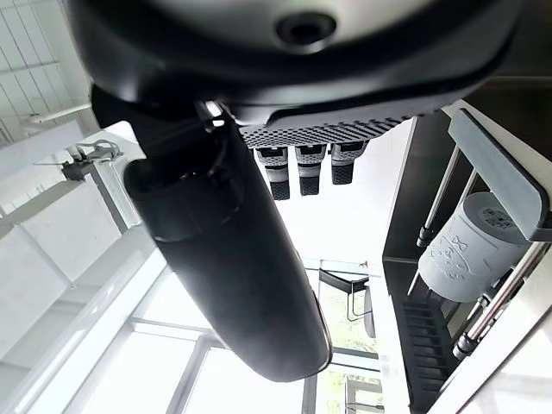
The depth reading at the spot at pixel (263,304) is 6.8 cm.
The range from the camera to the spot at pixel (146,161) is 5.6 cm.
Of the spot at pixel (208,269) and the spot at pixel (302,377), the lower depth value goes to the spot at pixel (208,269).
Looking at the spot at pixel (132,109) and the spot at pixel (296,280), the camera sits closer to the spot at pixel (132,109).
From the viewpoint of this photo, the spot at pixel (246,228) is 6.0 cm away.
